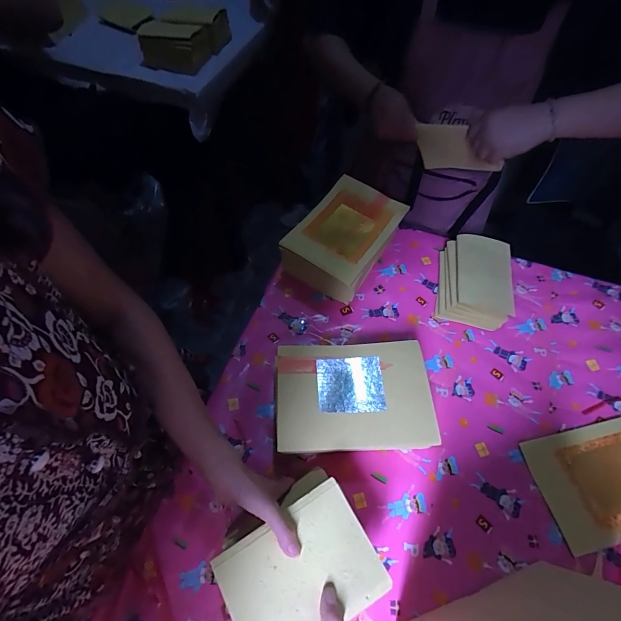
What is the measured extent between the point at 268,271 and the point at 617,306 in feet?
4.126

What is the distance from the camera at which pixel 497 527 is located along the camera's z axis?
0.512m

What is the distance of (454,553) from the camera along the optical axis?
49.8cm

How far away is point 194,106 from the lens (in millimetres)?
985

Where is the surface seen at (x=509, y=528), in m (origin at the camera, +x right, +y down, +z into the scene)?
(0.296, 0.324, 0.511)

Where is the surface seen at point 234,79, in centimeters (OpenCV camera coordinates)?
(-30.6, -93.3, 138.4)

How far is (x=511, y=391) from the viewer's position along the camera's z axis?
608 millimetres

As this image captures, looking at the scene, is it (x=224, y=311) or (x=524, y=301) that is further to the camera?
(x=224, y=311)

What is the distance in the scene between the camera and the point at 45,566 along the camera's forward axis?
24.7 centimetres

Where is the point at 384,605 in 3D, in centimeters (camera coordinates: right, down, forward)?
(10.0, 40.0, 46.5)

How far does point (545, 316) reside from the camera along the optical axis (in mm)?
678

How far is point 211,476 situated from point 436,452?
36.5 centimetres

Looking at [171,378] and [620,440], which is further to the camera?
[620,440]

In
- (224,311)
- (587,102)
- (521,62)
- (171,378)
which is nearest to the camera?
(171,378)

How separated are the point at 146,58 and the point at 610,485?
1.479 metres

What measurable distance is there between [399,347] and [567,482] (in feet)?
1.094

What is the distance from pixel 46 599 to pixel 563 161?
4.688 ft

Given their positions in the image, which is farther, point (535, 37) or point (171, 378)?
point (535, 37)

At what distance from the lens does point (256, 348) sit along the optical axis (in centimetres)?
65.3

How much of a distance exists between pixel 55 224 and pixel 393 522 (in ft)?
1.839

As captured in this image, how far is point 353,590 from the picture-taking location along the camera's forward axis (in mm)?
368

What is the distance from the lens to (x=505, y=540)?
504 millimetres

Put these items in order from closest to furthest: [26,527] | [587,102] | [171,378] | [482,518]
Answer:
1. [26,527]
2. [171,378]
3. [587,102]
4. [482,518]
